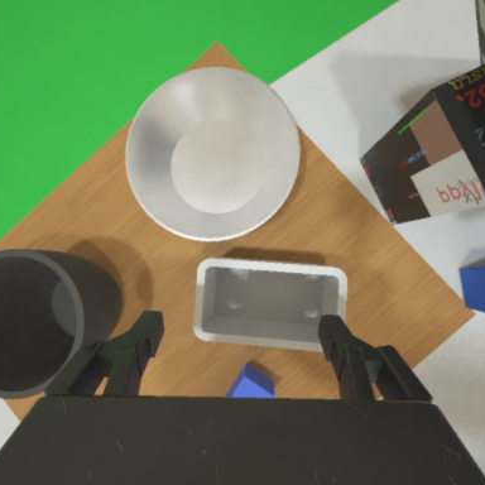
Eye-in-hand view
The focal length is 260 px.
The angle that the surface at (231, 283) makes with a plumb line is 90 deg.
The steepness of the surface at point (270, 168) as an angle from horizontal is 45 deg.
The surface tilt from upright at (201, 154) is 90 deg.
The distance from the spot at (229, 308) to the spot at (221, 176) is 113 mm.
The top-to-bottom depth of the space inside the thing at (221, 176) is 29 mm.
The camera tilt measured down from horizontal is 85 deg.
